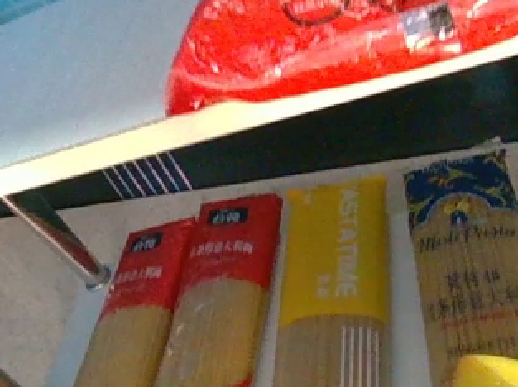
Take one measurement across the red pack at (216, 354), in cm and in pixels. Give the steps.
Actual size ≈ 7.0 cm
Endpoints: (168, 345), (253, 362)
Size in pixels = sqrt((253 - 168)^2 + (362 - 345)^2) = 87 px
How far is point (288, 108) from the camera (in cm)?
24.5
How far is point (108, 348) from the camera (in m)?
0.55
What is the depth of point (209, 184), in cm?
80.7
